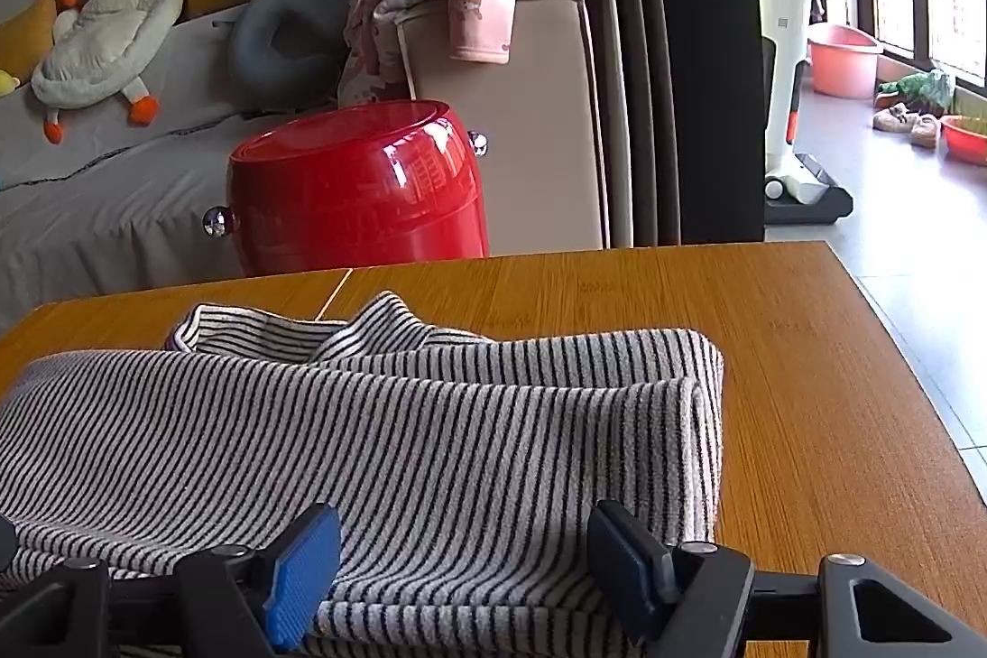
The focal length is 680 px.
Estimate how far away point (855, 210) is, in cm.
162.6
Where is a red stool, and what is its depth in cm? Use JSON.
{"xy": [374, 182], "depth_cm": 57.0}
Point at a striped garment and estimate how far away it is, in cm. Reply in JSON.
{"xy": [465, 456], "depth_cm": 16.5}
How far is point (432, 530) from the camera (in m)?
0.153
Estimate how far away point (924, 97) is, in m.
2.280
